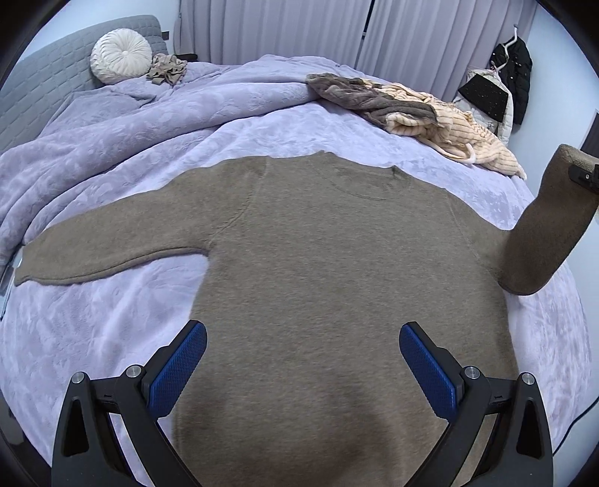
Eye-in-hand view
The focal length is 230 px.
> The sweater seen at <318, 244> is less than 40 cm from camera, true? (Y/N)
Y
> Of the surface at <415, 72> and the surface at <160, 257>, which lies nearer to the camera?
the surface at <160, 257>
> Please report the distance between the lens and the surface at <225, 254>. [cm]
23.7 cm
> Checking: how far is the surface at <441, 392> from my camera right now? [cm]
6.1 cm
